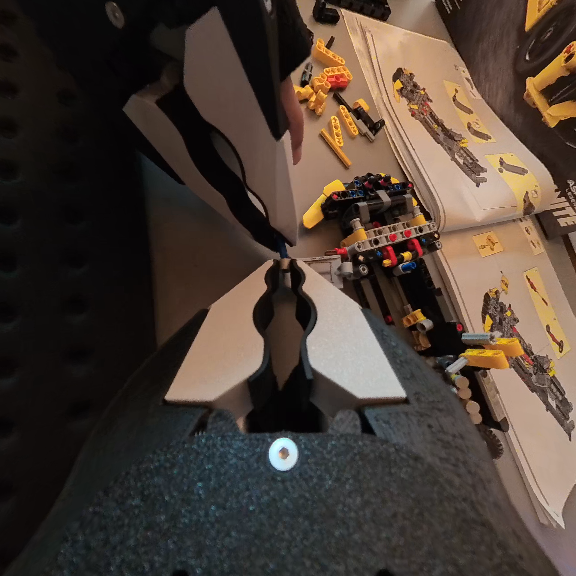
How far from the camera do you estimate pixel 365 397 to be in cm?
6.4

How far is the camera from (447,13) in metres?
0.341

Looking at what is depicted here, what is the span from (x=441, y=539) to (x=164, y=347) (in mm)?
79

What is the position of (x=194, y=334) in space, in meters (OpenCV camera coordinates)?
(-0.032, 0.016, 0.083)

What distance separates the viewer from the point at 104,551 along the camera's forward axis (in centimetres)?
3.8

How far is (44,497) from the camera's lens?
9.0 cm

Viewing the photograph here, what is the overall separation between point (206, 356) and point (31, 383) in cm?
8.1

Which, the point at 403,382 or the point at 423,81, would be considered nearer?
the point at 403,382

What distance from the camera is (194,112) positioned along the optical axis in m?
0.111

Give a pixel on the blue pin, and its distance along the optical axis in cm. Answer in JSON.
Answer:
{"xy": [282, 249], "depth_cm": 14.7}

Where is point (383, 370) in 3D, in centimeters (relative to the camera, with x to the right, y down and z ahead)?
(2.8, 2.4, 7.2)

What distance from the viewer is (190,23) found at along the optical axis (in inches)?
3.08

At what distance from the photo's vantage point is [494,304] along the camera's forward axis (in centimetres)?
24.0

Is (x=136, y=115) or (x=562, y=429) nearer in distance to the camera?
(x=136, y=115)

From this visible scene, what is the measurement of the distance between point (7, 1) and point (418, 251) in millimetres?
278

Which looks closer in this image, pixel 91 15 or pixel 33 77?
pixel 91 15

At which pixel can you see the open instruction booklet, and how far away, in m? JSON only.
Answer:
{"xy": [467, 124], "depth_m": 0.296}

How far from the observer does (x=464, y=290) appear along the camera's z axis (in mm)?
227

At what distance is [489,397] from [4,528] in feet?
0.775
